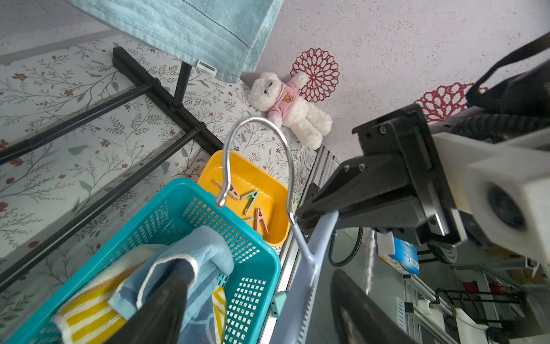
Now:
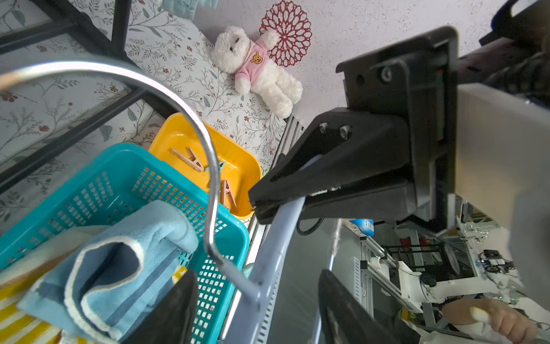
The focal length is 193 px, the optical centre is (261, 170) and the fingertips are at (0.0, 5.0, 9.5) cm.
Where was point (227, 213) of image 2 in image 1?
[260, 239]
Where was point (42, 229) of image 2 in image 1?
[123, 245]
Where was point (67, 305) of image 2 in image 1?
[137, 307]
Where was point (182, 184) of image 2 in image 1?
[222, 211]
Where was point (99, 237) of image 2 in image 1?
[166, 254]
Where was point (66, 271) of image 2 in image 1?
[138, 279]
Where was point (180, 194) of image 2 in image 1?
[221, 220]
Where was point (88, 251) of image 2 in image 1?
[158, 264]
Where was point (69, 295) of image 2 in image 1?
[140, 298]
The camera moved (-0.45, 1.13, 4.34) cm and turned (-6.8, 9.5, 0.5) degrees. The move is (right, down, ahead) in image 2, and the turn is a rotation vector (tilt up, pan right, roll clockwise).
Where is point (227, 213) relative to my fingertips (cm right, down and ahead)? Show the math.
In image 1: (260, 239)
Lens distortion: small
Corrected for the turn = (260, 239) rotated by (6.8, -9.5, -0.5) degrees = (229, 215)
Shift in x = 229 − 227 = 2 px, too small to triangulate
Estimated depth ≈ 34.0 cm
Right of the camera ≈ -6.1 cm
Down from the camera ≈ 7.1 cm
Offset = (right, down, depth) − fingertips = (-6.1, 7.1, 34.0) − (0.0, 5.0, 9.5) = (-6.1, 2.1, 24.5) cm
If I closed now, would that point be between the fingertips? no
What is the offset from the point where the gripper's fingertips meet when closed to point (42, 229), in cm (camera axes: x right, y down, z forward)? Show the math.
In image 1: (123, 245)
Lens distortion: small
Corrected for the turn = (123, 245) rotated by (6.8, -9.5, -0.5) degrees = (76, 230)
Shift in x = 76 − 42 = 34 px
Pixels from centre = 76 − 261 = -185 px
Depth = (focal length × move right − pixels from centre × move ahead) ÷ shift = (193 × (-0.45) − (-185) × 4.34) ÷ 34 = (-86.85 − (-802.9)) ÷ 34 = 716.05 ÷ 34 = 21.1 cm
Right of the camera ≈ -24.1 cm
Down from the camera ≈ 6.1 cm
Offset = (right, down, depth) − fingertips = (-24.1, 6.1, 21.1) − (0.0, 5.0, 9.5) = (-24.1, 1.1, 11.6) cm
If I closed now, would that point be between the fingertips? no
